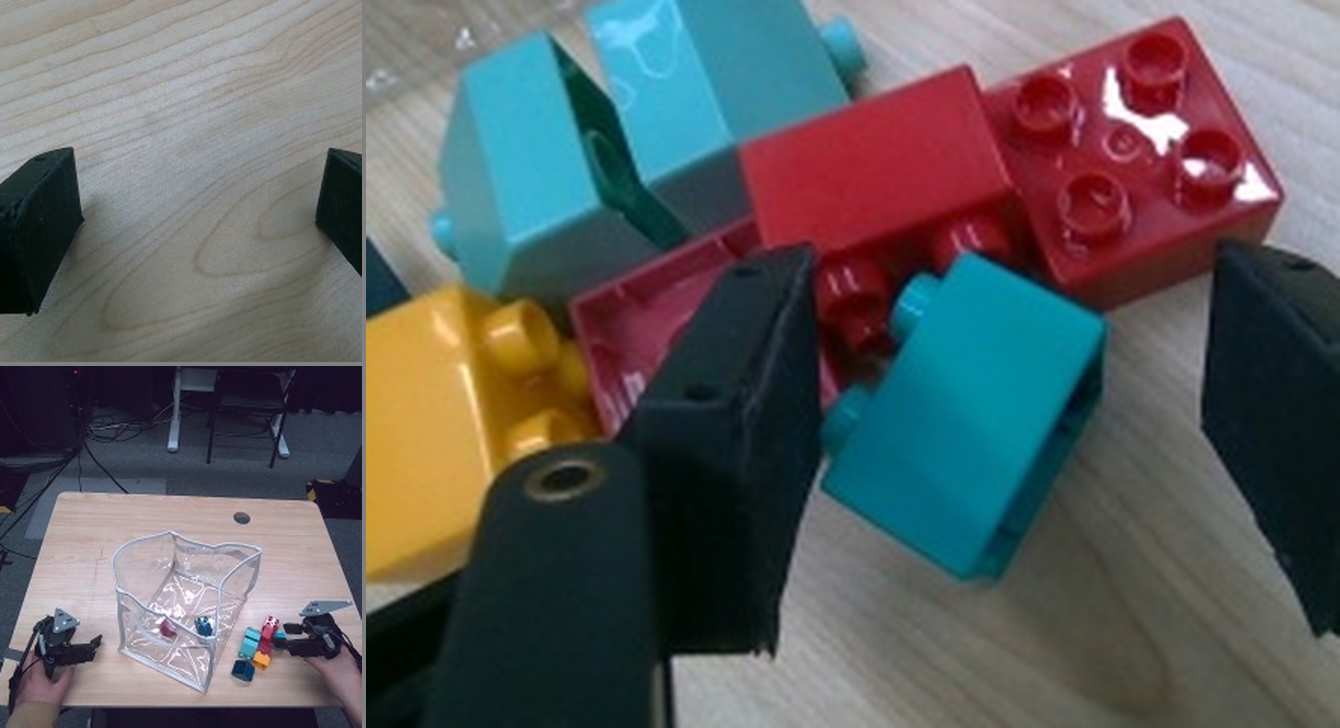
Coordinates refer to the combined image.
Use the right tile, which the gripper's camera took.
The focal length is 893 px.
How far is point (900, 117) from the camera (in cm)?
11.1
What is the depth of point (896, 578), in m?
0.121
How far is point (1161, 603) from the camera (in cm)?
11.5
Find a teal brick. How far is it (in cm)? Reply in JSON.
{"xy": [965, 411], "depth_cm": 9.7}
